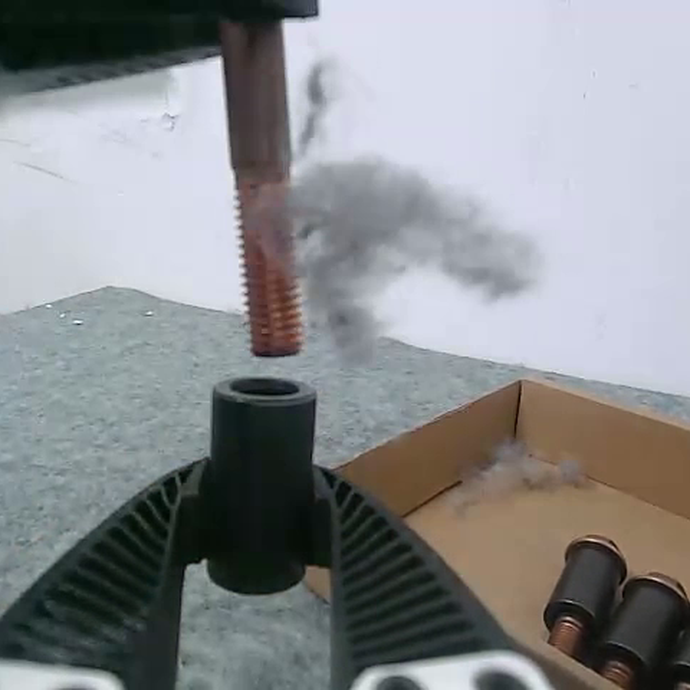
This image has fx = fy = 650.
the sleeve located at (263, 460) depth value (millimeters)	112
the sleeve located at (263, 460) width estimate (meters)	0.02
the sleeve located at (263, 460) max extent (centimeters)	4
